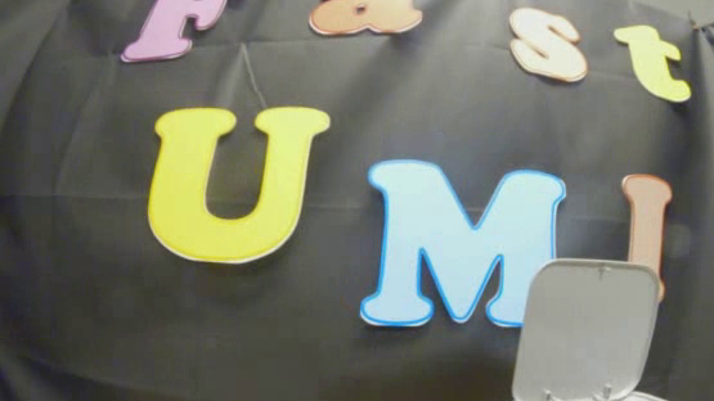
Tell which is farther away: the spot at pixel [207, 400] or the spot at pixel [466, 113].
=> the spot at pixel [466, 113]
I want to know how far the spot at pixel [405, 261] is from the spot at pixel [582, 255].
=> approx. 0.378 meters
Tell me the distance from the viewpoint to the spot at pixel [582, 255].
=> approx. 0.754 meters
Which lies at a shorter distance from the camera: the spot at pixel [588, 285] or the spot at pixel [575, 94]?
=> the spot at pixel [588, 285]
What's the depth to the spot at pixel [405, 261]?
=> approx. 0.732 meters
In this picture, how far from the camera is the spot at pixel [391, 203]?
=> approx. 0.762 meters
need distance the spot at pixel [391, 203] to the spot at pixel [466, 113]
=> approx. 0.287 meters
